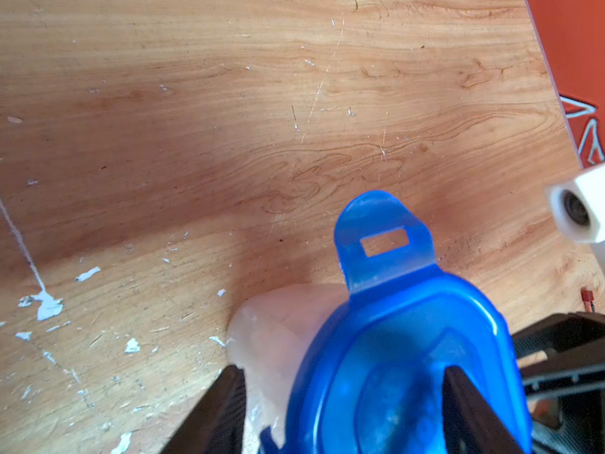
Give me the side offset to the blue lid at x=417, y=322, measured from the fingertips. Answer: 0.8 inches to the right to line up with the blue lid at x=417, y=322.
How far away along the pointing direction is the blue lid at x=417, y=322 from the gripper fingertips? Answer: 0.3 inches in the pointing direction.
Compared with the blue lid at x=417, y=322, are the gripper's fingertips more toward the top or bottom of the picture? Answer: The gripper's fingertips are nearer the bottom of the picture than the blue lid at x=417, y=322.
